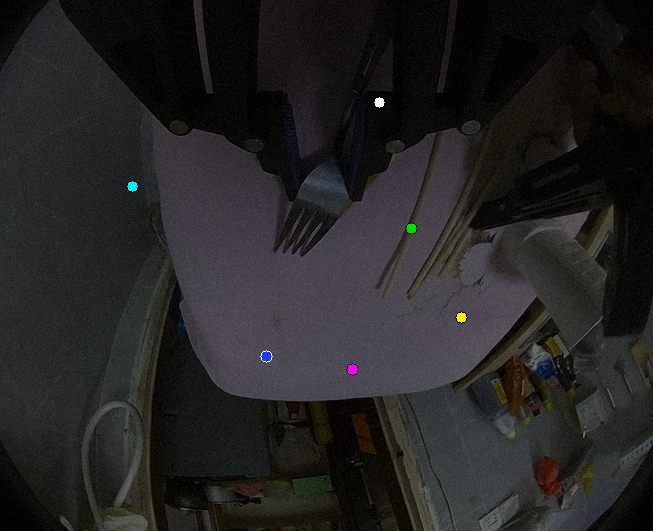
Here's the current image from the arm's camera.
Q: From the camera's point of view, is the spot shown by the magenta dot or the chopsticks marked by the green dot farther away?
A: the spot shown by the magenta dot
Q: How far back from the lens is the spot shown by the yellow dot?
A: 27.4 cm
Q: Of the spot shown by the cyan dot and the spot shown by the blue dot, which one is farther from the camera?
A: the spot shown by the cyan dot
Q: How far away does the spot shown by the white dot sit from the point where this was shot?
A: 6.4 cm
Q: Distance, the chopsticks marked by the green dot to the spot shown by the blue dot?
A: 18.6 cm
